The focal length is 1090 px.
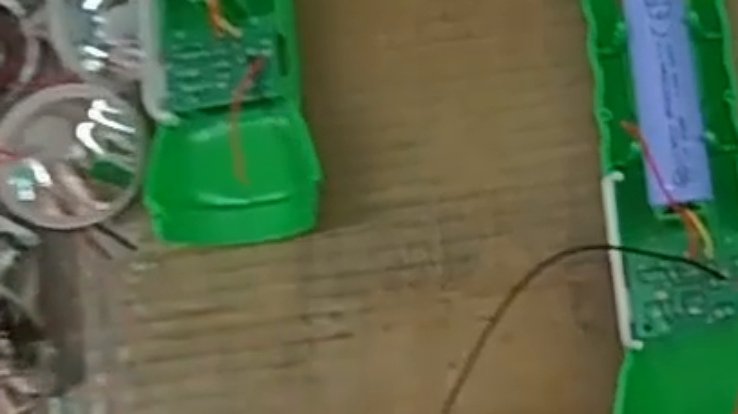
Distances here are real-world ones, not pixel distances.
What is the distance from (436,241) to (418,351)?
0.112 ft

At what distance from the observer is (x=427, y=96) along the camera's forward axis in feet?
1.142

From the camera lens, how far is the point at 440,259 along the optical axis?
33.9 cm

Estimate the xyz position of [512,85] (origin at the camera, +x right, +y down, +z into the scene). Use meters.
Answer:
(0.045, -0.038, 0.337)

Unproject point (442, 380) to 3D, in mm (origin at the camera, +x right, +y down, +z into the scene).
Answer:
(23, 53, 335)

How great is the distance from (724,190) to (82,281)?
0.201 m

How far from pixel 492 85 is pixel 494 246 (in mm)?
51

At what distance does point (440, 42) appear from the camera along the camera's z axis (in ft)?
1.141

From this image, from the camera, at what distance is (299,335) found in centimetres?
34.8

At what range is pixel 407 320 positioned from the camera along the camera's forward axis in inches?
13.37

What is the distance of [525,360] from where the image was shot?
33.1 centimetres

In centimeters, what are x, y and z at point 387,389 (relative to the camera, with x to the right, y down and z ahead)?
(0.7, 5.6, 34.0)

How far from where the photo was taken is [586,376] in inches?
12.82

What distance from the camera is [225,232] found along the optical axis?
33.8cm

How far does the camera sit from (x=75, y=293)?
1.198 ft
